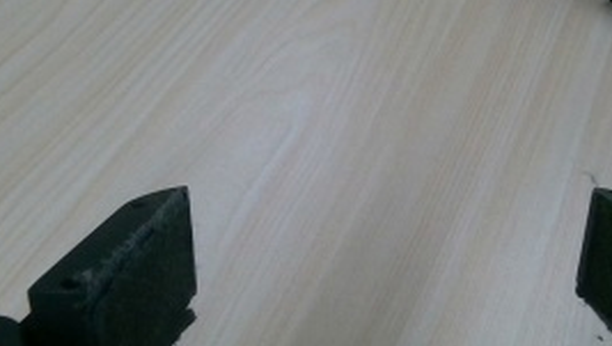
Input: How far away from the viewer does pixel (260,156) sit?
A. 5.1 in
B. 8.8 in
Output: B
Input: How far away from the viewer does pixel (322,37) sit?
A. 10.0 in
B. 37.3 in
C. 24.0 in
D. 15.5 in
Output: A
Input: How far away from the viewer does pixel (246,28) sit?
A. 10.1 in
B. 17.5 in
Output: A
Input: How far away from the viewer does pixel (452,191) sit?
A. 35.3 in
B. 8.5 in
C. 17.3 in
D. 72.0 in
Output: B
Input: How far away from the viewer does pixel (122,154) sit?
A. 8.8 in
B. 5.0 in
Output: A
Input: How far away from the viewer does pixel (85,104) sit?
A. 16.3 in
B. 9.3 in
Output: B
